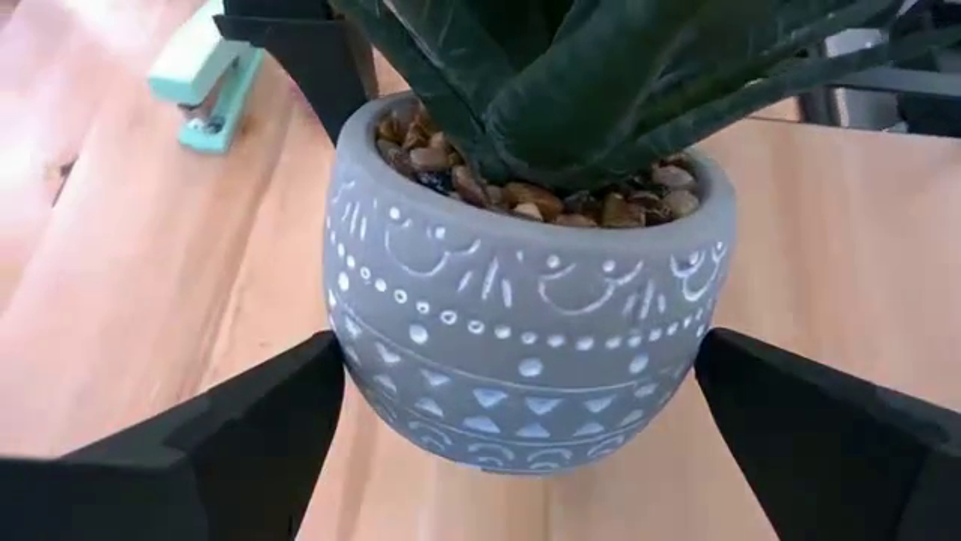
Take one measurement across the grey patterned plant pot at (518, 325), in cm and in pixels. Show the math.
True span ~ 7.4 cm
Edges: (325, 258), (704, 333)
Span in the image = sqrt((704 - 325)**2 + (333 - 258)**2) = 386 px
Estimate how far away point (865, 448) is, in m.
0.064
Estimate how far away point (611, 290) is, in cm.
7.9
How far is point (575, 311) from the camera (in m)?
0.079
